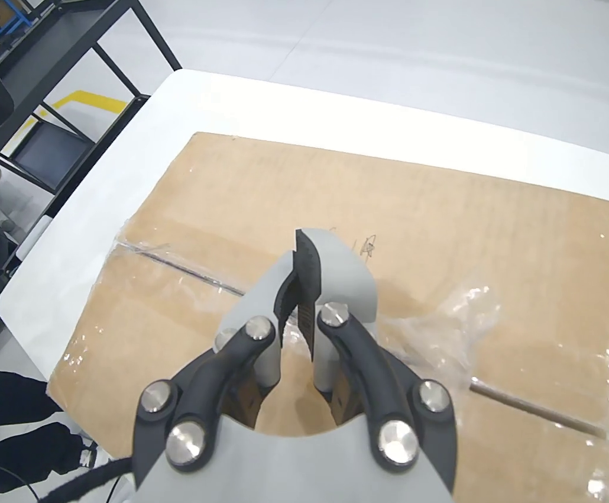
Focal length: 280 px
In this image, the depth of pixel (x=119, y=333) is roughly 19.6 cm.
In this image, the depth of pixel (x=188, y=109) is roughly 53.8 cm.
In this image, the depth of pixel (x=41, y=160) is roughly 157.7 cm.
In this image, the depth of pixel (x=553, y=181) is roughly 30.5 cm.
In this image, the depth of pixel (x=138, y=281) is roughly 20.8 cm.
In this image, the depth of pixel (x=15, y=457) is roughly 66.4 cm.
